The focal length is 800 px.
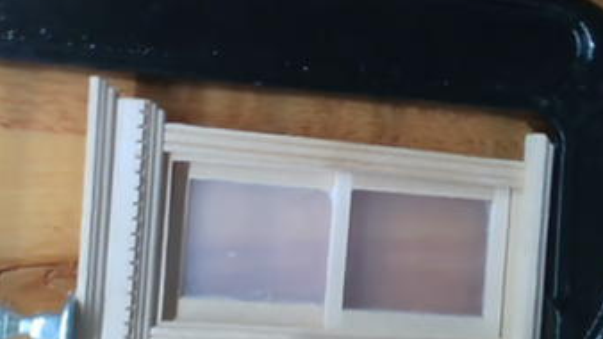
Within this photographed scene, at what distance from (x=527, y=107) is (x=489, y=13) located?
0.03 m

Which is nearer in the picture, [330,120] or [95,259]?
[95,259]

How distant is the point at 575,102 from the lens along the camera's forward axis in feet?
0.88

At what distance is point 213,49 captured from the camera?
25.5 cm

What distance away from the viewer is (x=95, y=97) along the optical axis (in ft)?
0.78

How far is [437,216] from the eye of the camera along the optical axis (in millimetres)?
272

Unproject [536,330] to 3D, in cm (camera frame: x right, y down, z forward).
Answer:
(7.6, 5.2, 25.9)

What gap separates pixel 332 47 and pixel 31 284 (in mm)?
124

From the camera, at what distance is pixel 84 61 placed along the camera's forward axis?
0.821 ft

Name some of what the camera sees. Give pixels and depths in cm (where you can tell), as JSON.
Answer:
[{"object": "window", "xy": [329, 286]}, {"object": "clamp", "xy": [222, 4], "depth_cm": 25.5}]

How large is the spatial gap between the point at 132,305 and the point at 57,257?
3.4 centimetres

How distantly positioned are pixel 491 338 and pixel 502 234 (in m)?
0.04

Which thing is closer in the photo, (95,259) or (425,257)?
(95,259)

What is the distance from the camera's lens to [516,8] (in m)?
0.27

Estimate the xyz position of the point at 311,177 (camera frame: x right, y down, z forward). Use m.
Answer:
(0.003, 0.003, 0.265)

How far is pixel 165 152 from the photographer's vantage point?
0.829 feet

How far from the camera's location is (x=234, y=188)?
264 mm

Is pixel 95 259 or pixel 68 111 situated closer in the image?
pixel 95 259
